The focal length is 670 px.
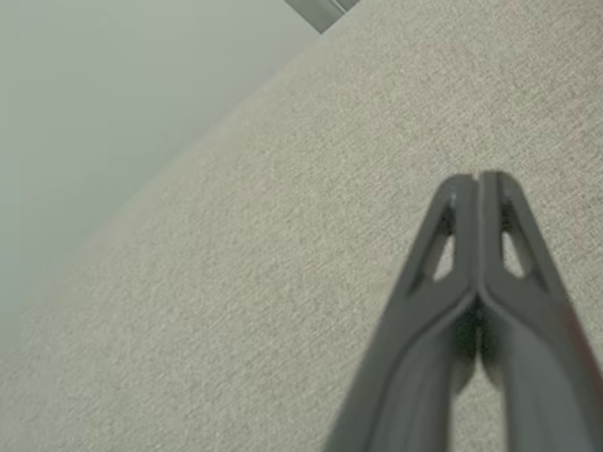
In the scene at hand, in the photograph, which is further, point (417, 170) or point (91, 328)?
point (91, 328)

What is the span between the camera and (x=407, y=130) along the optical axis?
0.998 feet

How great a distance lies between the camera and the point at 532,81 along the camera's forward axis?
10.15 inches

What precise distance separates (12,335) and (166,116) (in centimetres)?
33.7

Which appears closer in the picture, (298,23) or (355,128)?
(355,128)

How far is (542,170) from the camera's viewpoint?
0.229 m

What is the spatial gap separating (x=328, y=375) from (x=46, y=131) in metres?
0.645

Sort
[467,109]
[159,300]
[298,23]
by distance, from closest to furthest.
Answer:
1. [467,109]
2. [159,300]
3. [298,23]

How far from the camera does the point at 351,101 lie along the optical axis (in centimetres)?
35.8

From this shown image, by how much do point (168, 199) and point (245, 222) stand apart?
4.80 inches

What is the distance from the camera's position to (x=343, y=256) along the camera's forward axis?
0.286m

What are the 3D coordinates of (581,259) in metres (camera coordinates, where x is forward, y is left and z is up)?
(0.200, -0.087, -0.011)

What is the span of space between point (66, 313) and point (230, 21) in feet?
1.219

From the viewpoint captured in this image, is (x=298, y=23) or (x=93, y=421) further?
(x=298, y=23)

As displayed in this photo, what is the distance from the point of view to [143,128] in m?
0.811

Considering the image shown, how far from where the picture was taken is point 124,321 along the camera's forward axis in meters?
0.406

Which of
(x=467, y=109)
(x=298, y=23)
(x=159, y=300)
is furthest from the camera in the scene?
(x=298, y=23)

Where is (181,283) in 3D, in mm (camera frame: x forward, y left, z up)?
(381, 60, -29)

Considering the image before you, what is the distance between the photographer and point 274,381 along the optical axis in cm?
27.9

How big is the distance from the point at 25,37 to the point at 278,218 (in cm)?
51.2

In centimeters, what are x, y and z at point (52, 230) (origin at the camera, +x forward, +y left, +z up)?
(90.6, 29.6, -0.1)

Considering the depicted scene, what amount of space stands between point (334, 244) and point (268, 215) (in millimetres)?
64

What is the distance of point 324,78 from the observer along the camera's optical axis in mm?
403
